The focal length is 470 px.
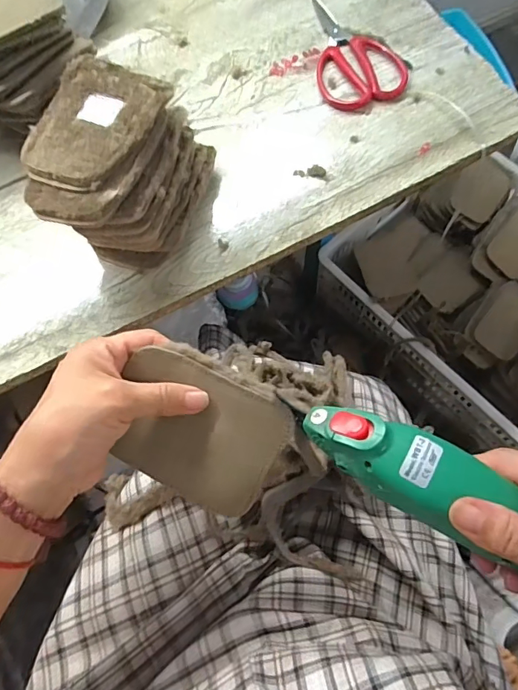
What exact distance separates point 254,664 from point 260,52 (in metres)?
0.61

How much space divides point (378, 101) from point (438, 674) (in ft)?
1.73

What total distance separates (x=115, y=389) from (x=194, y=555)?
0.19 metres

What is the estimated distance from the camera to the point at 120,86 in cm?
39.4

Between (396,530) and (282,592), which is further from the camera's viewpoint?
(396,530)

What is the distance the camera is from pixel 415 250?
3.031 feet

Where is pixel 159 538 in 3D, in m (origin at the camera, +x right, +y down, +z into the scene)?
(-0.081, 0.157, 0.380)

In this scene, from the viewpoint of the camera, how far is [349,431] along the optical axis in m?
0.26

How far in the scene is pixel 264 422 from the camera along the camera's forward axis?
0.954ft

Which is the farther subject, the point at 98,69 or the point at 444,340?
the point at 444,340

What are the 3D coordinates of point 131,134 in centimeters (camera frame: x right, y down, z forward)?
(-10.3, -16.9, 37.4)

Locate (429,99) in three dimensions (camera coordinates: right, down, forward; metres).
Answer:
(0.191, -0.275, 0.519)

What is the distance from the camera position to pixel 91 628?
0.36 m

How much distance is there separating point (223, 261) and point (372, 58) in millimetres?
310

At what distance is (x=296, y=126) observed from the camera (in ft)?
1.71

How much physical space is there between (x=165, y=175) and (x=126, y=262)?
0.321 feet

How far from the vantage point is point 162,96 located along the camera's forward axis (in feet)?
1.27

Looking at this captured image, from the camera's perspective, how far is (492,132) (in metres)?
0.50

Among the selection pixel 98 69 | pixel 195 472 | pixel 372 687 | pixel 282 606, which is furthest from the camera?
pixel 98 69

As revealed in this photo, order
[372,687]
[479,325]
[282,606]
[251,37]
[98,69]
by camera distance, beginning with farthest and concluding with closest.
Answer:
[479,325]
[251,37]
[98,69]
[282,606]
[372,687]

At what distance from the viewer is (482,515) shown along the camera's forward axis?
0.22 m

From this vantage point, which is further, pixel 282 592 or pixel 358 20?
pixel 358 20

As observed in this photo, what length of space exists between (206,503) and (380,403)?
24.5cm
